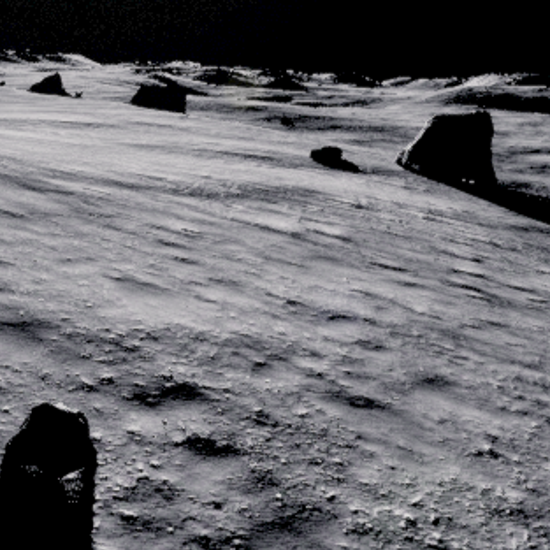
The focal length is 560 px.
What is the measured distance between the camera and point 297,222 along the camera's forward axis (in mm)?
17786

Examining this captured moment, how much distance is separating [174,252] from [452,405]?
20.5 ft

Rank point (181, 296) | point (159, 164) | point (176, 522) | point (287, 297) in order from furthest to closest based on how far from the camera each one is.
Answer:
1. point (159, 164)
2. point (287, 297)
3. point (181, 296)
4. point (176, 522)

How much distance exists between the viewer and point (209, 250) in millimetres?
12557

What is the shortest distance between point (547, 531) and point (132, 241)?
28.6 ft

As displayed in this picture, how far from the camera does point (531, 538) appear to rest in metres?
6.11

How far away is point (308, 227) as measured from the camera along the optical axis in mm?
17278

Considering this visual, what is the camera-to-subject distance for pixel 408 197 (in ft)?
105

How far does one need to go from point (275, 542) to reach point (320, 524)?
0.52 m

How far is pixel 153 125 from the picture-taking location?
2232 inches

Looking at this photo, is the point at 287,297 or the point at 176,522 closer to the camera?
the point at 176,522

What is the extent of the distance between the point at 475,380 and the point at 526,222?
2638 cm

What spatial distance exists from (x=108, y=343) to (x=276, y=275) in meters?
5.07

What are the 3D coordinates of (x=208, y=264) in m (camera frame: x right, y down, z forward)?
(-1.36, -0.29, 11.61)

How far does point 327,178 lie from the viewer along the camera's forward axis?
33.3 meters

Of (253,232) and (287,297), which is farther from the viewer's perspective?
(253,232)

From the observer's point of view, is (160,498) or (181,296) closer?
(160,498)

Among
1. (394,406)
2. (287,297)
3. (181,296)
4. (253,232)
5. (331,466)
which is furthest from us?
(253,232)

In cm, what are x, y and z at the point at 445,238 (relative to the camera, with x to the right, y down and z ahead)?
(637, -149, 2094)

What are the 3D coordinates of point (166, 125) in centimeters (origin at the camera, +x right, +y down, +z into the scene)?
(-1164, -1616, 5840)

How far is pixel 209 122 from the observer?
74.9 metres

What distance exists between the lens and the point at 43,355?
6.89m

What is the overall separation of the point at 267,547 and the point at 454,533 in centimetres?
194
